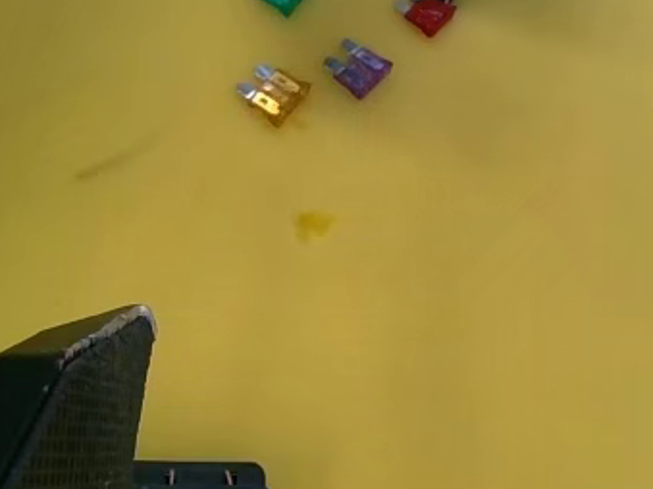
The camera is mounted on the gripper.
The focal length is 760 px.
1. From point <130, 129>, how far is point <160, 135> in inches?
0.4 inches
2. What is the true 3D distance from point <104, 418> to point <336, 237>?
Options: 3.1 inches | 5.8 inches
5.8 inches
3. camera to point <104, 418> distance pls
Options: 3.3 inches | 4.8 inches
3.3 inches
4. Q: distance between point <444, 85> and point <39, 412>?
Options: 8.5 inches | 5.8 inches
8.5 inches
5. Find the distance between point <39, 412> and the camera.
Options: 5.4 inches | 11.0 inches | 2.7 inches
2.7 inches
